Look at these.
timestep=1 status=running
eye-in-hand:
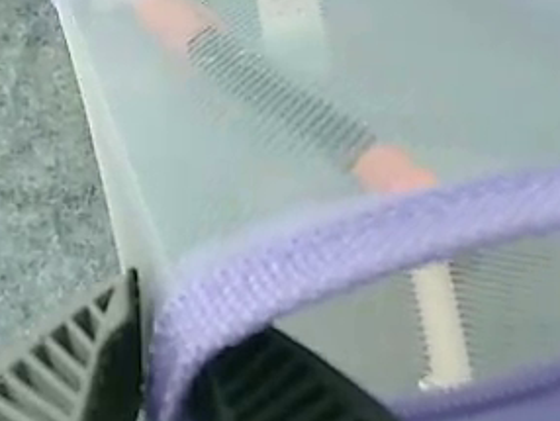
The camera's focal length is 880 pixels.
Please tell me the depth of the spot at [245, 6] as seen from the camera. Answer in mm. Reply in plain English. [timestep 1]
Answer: The camera is 241 mm from the spot at [245, 6].
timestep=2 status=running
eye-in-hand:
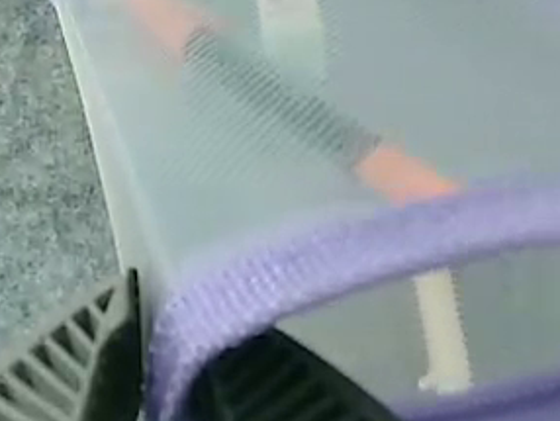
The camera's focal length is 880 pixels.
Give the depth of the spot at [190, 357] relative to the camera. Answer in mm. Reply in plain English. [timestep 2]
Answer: About 112 mm from the camera.
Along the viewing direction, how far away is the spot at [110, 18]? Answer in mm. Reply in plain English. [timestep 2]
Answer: I'd estimate 245 mm.
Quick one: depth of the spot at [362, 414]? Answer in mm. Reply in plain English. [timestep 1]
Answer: It's about 104 mm away.
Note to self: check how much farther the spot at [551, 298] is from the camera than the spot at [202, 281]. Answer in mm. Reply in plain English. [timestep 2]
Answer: Depth difference is 165 mm.
